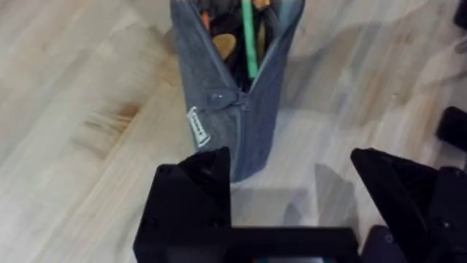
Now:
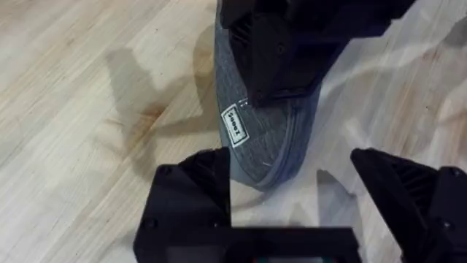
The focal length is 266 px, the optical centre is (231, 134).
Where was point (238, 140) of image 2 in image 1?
[203, 140]
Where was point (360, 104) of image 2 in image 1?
[329, 95]
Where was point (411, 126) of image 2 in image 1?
[378, 113]
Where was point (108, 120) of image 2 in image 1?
[87, 123]
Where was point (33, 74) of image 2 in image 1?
[13, 80]
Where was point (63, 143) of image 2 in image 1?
[47, 147]
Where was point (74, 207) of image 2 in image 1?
[61, 205]
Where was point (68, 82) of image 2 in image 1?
[47, 87]
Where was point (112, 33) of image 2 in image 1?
[85, 34]
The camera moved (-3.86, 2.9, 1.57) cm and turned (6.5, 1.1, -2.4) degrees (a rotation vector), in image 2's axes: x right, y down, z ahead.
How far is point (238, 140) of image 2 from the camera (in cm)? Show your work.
In image 1: (203, 140)
Lens distortion: small
Corrected for the turn = (203, 140) rotated by (-6.5, -1.1, 2.4) degrees = (197, 169)
Disparity in x = 197 − 238 = -41 px
Pixels from centre = 197 − 231 = -34 px
Depth = (focal length × move right − pixels from centre × move ahead) ÷ disparity = (266 × (-3.86) − (-34) × 1.57) ÷ (-41) = (-1026.76 − (-53.38)) ÷ (-41) = -973.38 ÷ (-41) = 23.7 cm
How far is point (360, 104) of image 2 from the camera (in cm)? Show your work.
In image 1: (329, 95)
Lens distortion: small
Corrected for the turn = (329, 95) rotated by (-6.5, -1.1, 2.4) degrees = (323, 130)
Disparity in x = 323 − 360 = -37 px
Pixels from centre = 323 − 231 = 92 px
Depth = (focal length × move right − pixels from centre × move ahead) ÷ disparity = (266 × (-3.86) − 92 × 1.57) ÷ (-37) = (-1026.76 − 144.44) ÷ (-37) = -1171.2 ÷ (-37) = 31.7 cm
